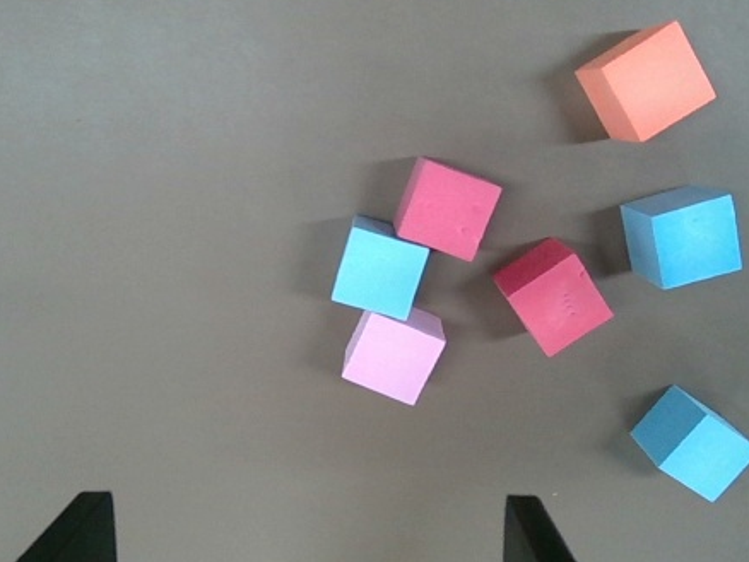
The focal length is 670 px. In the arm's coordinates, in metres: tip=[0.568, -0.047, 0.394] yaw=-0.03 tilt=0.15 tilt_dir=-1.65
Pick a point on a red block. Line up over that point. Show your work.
Red block: pixel (548, 287)
Going straight down, the gripper lands at: (341, 244)
Error right in the picture ~ 0.157 m
Error up in the picture ~ -0.025 m
Picture right, in the arm's axes = (cos(yaw), sin(yaw)) = (cos(-0.03), sin(-0.03)) = (1.000, -0.030)
Picture up, in the arm's axes = (-sin(yaw), cos(yaw)) = (0.030, 1.000)
Move = error right * picture right + error up * picture up = 0.157 * (1.000, -0.030) + (-0.025) * (0.030, 1.000) = (0.156, -0.030) m
New position = tip + move = (0.568, -0.047) + (0.156, -0.030) = (0.724, -0.077) m
Distance to move = sqrt(0.156**2 + (-0.030)**2) = 0.159 m
Lined up before moving (within 0.02 m)? 0.159 >= 0.02, so no
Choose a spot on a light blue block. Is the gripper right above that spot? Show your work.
Light blue block: pixel (382, 267)
Going straight down, the gripper lands at: (341, 244)
Error right in the picture ~ 0.031 m
Error up in the picture ~ -0.007 m
Picture right, in the arm's axes = (cos(yaw), sin(yaw)) = (cos(-0.03), sin(-0.03)) = (1.000, -0.030)
Picture up, in the arm's axes = (-sin(yaw), cos(yaw)) = (0.030, 1.000)
Move = error right * picture right + error up * picture up = 0.031 * (1.000, -0.030) + (-0.007) * (0.030, 1.000) = (0.031, -0.008) m
New position = tip + move = (0.568, -0.047) + (0.031, -0.008) = (0.599, -0.055) m
Distance to move = sqrt(0.031**2 + (-0.008)**2) = 0.032 m
Lined up (within 0.02 m)? 0.032 >= 0.02, so no
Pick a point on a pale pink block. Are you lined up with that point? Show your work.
Pale pink block: pixel (392, 352)
Going straight down, the gripper lands at: (341, 244)
Error right in the picture ~ 0.039 m
Error up in the picture ~ -0.076 m
Picture right, in the arm's axes = (cos(yaw), sin(yaw)) = (cos(-0.03), sin(-0.03)) = (1.000, -0.030)
Picture up, in the arm's axes = (-sin(yaw), cos(yaw)) = (0.030, 1.000)
Move = error right * picture right + error up * picture up = 0.039 * (1.000, -0.030) + (-0.076) * (0.030, 1.000) = (0.037, -0.077) m
New position = tip + move = (0.568, -0.047) + (0.037, -0.077) = (0.605, -0.124) m
Distance to move = sqrt(0.037**2 + (-0.077)**2) = 0.085 m
Lined up (within 0.02 m)? 0.085 >= 0.02, so no
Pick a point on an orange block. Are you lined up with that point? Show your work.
Orange block: pixel (647, 82)
Going straight down, the gripper lands at: (341, 244)
Error right in the picture ~ 0.217 m
Error up in the picture ~ 0.124 m
Picture right, in the arm's axes = (cos(yaw), sin(yaw)) = (cos(-0.03), sin(-0.03)) = (1.000, -0.030)
Picture up, in the arm's axes = (-sin(yaw), cos(yaw)) = (0.030, 1.000)
Move = error right * picture right + error up * picture up = 0.217 * (1.000, -0.030) + 0.124 * (0.030, 1.000) = (0.221, 0.117) m
New position = tip + move = (0.568, -0.047) + (0.221, 0.117) = (0.789, 0.070) m
Distance to move = sqrt(0.221**2 + 0.117**2) = 0.250 m
Lined up (within 0.02 m)? 0.250 >= 0.02, so no
